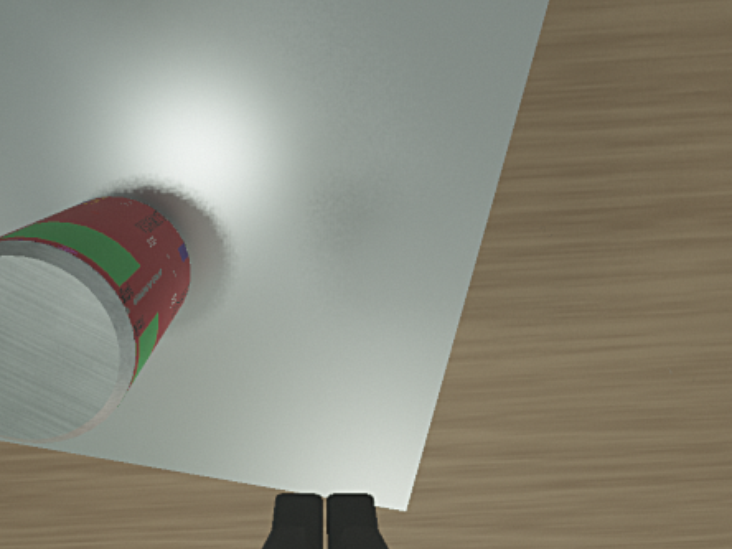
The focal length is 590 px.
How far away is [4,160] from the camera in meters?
0.27

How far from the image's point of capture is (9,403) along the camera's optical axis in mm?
191

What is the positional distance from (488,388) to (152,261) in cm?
19.4

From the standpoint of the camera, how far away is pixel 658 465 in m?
0.35

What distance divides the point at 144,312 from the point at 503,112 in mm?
192

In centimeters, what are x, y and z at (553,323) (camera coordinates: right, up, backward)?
(9.8, -2.6, -32.5)

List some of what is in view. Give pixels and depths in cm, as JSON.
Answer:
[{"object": "can", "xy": [53, 319], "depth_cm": 18.4}]

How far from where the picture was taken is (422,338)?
31.9cm

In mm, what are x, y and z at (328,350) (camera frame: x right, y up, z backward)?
(-20, -40, -315)

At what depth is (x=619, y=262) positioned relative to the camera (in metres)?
0.32

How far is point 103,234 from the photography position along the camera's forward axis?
8.42 inches

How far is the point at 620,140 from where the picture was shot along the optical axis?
0.30 m

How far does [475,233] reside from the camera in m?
0.31

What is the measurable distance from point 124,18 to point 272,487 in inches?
10.14
